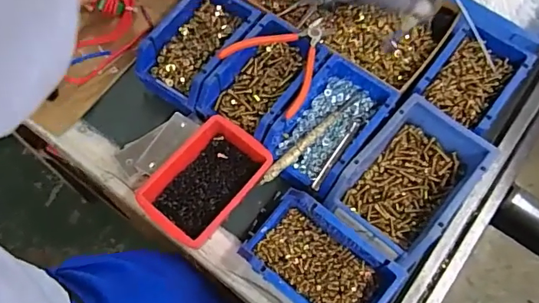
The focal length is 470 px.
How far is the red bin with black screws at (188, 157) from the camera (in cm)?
57.2
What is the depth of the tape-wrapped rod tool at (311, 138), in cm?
58.5
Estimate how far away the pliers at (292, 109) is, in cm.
59.0
